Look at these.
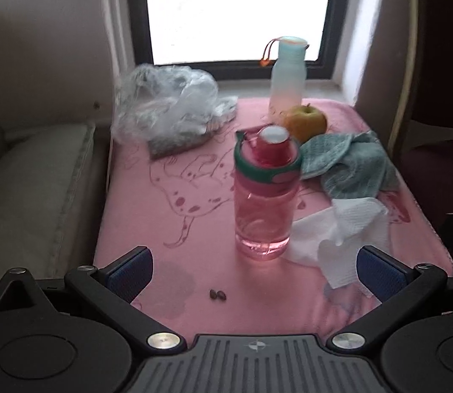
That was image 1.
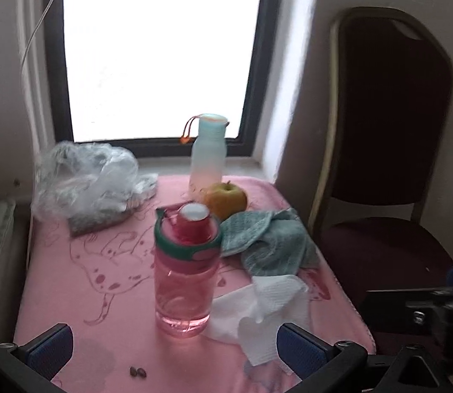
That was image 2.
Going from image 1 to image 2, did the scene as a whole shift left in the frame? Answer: yes
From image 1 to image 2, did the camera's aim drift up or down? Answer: up
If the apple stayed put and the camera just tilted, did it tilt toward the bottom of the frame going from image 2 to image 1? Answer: yes
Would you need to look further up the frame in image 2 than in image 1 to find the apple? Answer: no
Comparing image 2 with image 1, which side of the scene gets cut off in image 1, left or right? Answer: right
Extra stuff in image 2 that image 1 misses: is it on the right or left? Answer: right
